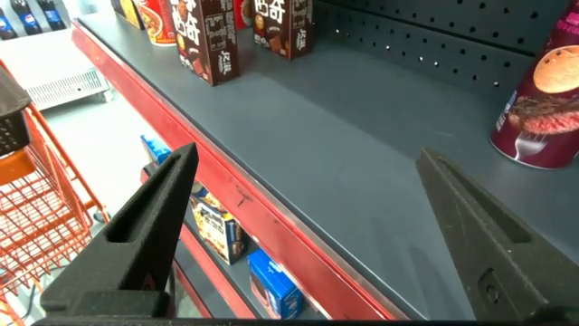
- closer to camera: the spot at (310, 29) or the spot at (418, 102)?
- the spot at (418, 102)
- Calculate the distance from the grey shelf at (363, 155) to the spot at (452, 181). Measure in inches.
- 7.3 inches
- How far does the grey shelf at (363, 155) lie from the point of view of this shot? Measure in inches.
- 11.2 inches
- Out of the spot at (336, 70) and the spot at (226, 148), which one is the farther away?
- the spot at (336, 70)
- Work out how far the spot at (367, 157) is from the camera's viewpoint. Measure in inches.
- 11.1 inches
